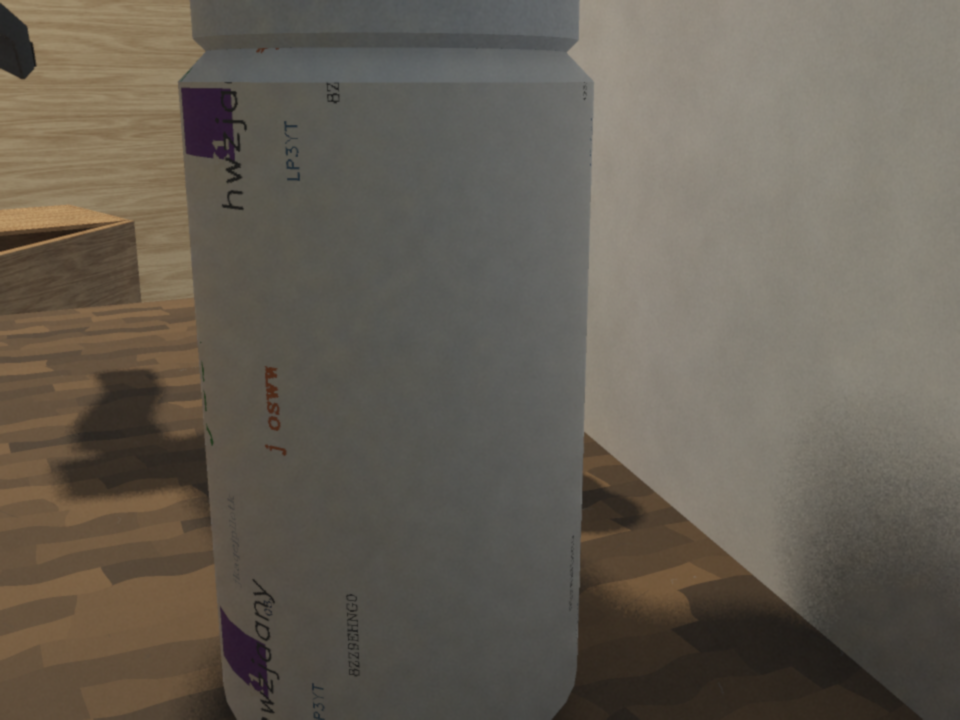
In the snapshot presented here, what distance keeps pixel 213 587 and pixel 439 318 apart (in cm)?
13.1

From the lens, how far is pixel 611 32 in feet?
1.051

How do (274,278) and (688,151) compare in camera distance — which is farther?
(688,151)

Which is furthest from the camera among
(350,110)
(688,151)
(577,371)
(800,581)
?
(688,151)

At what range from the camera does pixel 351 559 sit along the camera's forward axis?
0.168 metres

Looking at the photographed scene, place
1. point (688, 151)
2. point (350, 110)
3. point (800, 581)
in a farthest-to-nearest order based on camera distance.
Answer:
point (688, 151) → point (800, 581) → point (350, 110)

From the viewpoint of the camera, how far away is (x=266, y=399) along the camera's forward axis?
0.165 metres

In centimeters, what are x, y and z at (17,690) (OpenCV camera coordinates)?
(-9.7, 6.9, 21.2)

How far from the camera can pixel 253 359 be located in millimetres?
164

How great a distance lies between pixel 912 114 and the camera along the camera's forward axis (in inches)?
7.60

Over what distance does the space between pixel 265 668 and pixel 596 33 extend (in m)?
0.234

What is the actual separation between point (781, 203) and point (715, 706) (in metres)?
0.114

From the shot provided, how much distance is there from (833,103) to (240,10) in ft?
0.419

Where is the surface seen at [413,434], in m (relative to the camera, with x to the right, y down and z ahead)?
(-0.011, 0.012, 0.162)

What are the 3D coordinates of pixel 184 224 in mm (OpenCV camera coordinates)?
(-1054, -483, 3624)

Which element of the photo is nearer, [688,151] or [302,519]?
[302,519]

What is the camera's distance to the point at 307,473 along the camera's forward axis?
0.165 metres

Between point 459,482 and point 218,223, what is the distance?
5.7 centimetres

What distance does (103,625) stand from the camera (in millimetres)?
238

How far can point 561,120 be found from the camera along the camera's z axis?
0.534 feet

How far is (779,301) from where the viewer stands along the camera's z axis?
0.241m

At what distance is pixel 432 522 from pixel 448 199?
53 mm

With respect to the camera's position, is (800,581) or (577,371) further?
(800,581)
